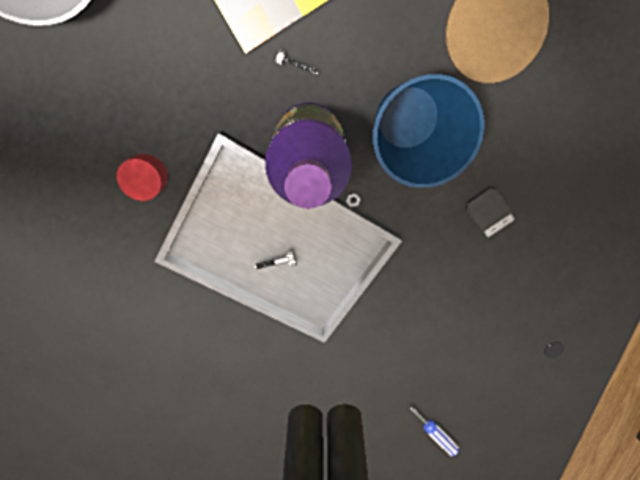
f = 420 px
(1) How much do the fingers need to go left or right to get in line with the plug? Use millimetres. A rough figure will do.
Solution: 179 millimetres to the right
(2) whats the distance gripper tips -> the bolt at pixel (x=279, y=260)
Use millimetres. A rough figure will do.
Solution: 373 millimetres
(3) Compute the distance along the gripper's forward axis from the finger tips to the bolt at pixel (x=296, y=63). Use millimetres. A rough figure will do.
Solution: 352 millimetres
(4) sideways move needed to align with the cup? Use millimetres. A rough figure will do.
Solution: 105 millimetres to the right
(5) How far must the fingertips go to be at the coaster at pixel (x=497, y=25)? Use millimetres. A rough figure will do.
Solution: 402 millimetres
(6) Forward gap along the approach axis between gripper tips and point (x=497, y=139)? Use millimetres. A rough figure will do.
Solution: 364 millimetres
